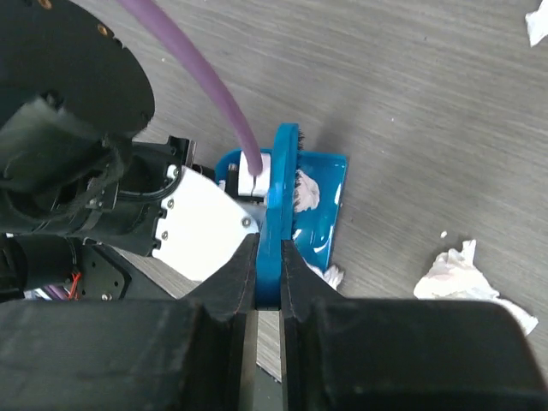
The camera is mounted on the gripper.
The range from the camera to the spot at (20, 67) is 9.5 cm.
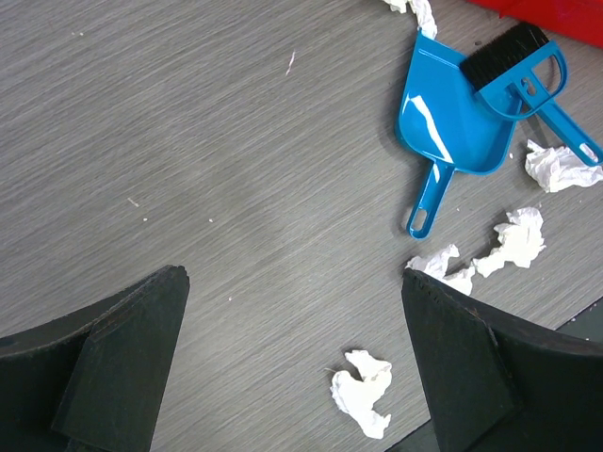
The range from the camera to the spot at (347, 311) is 35.5 cm.
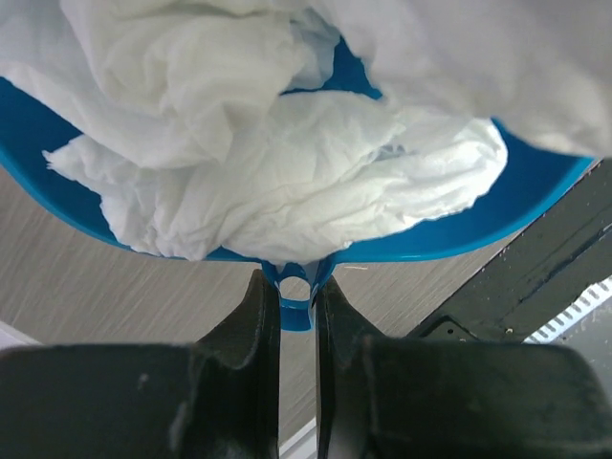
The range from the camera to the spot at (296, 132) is 7.8 cm.
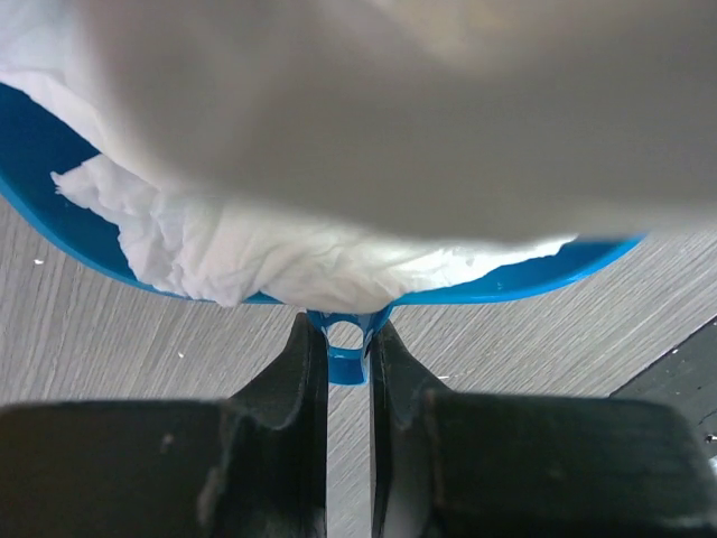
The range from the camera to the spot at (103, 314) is 19.8 cm.
